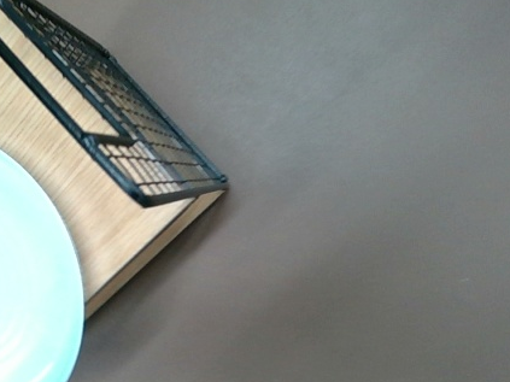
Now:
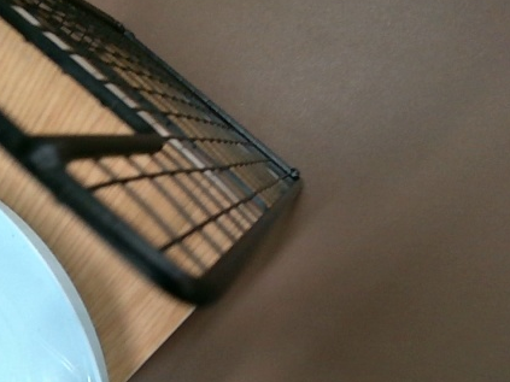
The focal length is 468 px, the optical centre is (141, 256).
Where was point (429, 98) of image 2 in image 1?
[318, 136]
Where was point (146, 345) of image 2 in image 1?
[107, 270]
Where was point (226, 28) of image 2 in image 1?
[184, 65]
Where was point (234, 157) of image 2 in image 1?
[177, 158]
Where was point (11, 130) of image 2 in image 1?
[75, 127]
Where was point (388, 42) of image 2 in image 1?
[295, 93]
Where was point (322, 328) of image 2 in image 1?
[234, 296]
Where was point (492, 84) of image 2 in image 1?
[358, 132]
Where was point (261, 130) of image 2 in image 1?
[202, 144]
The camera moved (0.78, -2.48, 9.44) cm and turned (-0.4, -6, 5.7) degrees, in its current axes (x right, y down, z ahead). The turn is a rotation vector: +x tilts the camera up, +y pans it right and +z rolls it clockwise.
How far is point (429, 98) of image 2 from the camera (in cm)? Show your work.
In image 1: (318, 136)
Lens distortion: small
With the camera's turn undone = (318, 136) rotated by (0.4, 6, -5.7) degrees = (363, 107)
Disparity in x = 363 - 429 = -66 px
Pixels from centre = 363 - 141 = 222 px
Depth = (focal length × move right - pixels from centre × move ahead) / disparity = (468 × 0.78 - 222 × 9.44) / (-66) = (365.04 - 2095.68) / (-66) = -1730.64 / (-66) = 26.2 cm
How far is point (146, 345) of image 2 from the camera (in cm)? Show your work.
In image 1: (107, 270)
Lens distortion: small
With the camera's turn undone = (107, 270) rotated by (0.4, 6, -5.7) degrees = (157, 268)
Disparity in y = 268 - 345 = -77 px
Pixels from centre = 268 - 256 = 12 px
Depth = (focal length × move down - pixels from centre × move ahead) / disparity = (468 × (-2.48) - 12 × 9.44) / (-77) = (-1160.64 - 113.28) / (-77) = -1273.92 / (-77) = 16.5 cm
